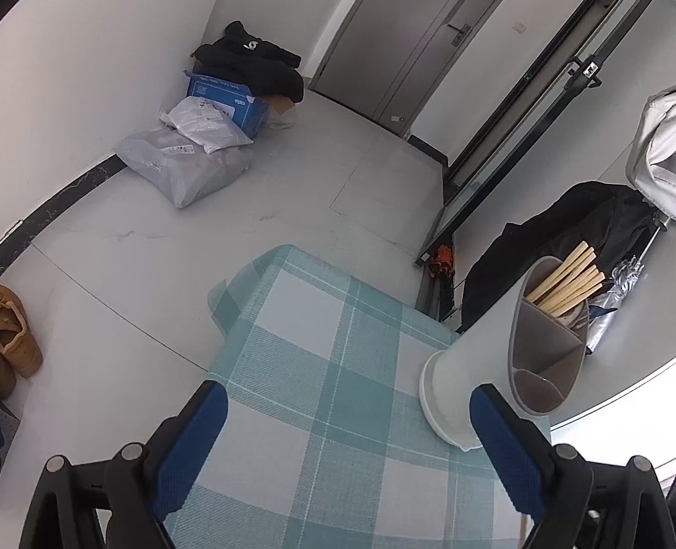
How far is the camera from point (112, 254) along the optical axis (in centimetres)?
65.9

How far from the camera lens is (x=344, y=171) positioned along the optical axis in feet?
4.724

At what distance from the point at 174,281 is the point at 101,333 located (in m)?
0.230

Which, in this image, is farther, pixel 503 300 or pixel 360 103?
pixel 360 103

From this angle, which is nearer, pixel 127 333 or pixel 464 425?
pixel 464 425

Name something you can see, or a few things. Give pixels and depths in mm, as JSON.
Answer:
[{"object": "chopsticks", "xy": [569, 281], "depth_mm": 230}, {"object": "holder", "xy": [477, 368], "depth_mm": 225}, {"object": "blue box", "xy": [250, 116], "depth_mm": 1050}, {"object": "cloth", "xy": [326, 362], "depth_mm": 268}]

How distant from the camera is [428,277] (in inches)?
44.26

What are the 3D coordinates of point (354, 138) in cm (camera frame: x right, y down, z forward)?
(9.9, -84.0, 179.6)

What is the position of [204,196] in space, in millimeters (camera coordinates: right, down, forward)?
(-426, -254, 913)

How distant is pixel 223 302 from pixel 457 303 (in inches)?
31.10

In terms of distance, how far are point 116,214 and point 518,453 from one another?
3.251ft

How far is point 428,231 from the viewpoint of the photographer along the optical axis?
55.93 inches

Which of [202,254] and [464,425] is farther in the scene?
[202,254]

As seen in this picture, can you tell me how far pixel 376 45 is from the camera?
72.05 inches

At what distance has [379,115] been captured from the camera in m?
2.203

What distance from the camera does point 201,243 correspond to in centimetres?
81.0

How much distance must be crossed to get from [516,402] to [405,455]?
11.0 cm

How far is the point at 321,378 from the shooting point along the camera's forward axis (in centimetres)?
25.6
